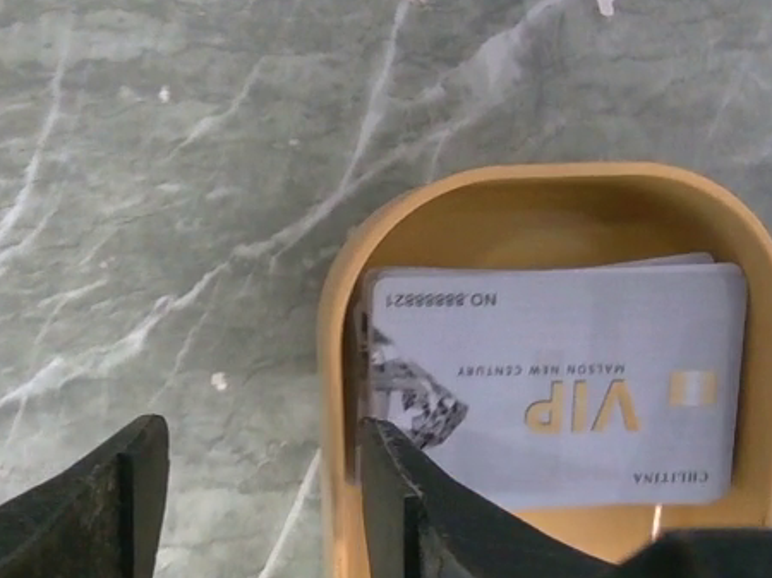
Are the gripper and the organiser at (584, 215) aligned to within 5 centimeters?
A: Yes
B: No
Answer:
B
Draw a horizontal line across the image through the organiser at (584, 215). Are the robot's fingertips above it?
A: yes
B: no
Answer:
B
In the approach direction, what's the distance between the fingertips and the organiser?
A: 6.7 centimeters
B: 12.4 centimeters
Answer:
A
